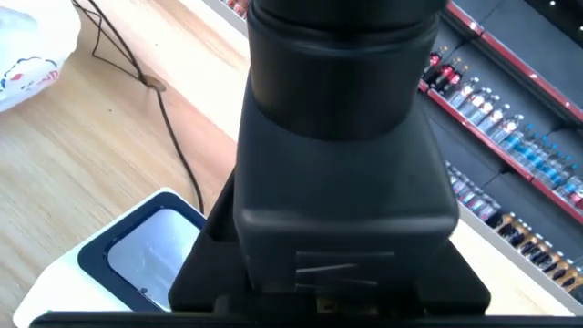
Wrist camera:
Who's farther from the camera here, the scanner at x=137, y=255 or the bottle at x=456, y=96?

The bottle.

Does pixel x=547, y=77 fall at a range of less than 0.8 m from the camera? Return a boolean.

False

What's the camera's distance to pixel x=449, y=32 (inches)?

69.5 in.

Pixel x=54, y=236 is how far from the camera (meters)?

0.234 m.

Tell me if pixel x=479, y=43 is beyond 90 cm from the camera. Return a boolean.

True

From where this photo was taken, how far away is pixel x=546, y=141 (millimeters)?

1679 mm.

